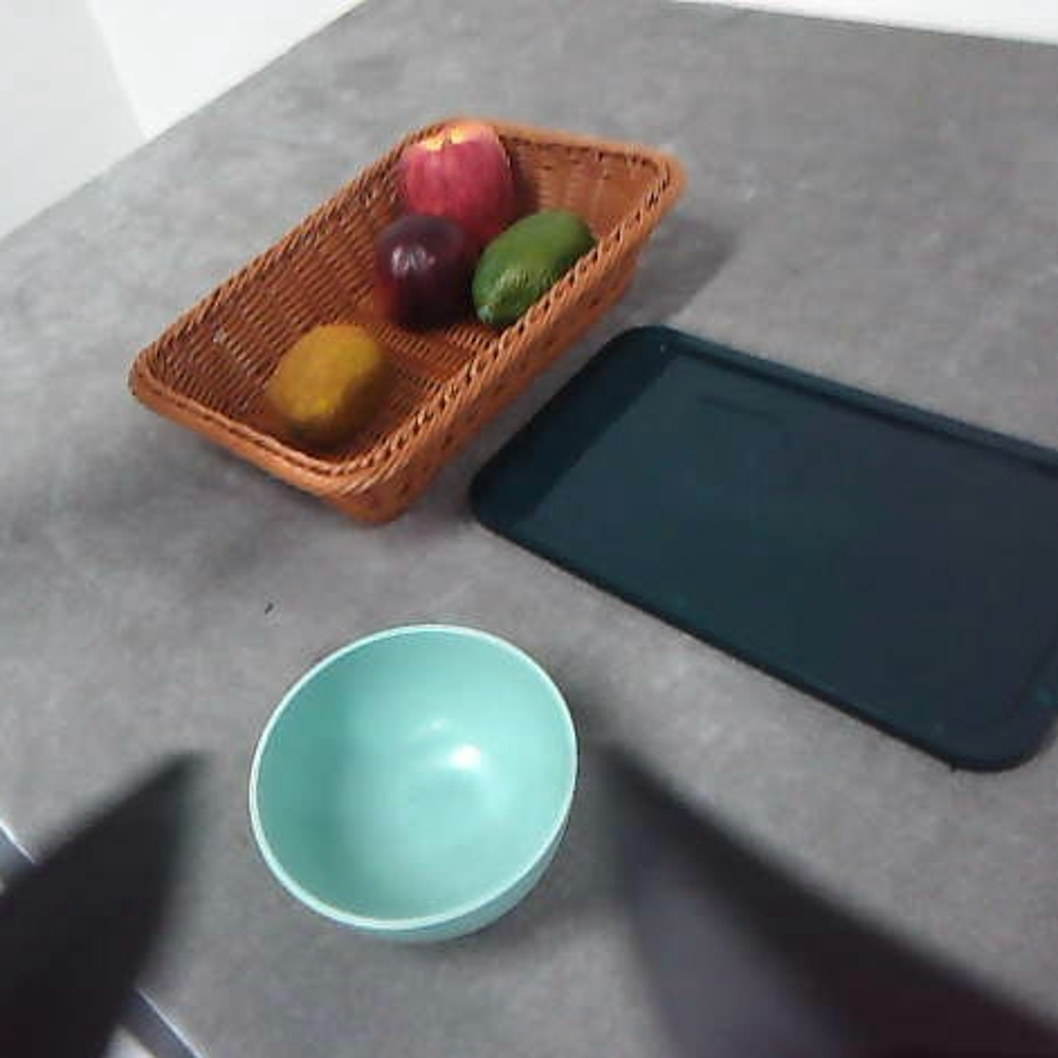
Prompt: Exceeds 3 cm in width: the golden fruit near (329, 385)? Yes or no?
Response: yes

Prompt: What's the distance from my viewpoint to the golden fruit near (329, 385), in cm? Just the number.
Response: 51.4

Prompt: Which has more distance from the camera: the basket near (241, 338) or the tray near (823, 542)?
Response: basket

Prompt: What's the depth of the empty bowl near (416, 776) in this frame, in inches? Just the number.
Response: 16.3

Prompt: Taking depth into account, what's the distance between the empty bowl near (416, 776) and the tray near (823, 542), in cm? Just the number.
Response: 20.5

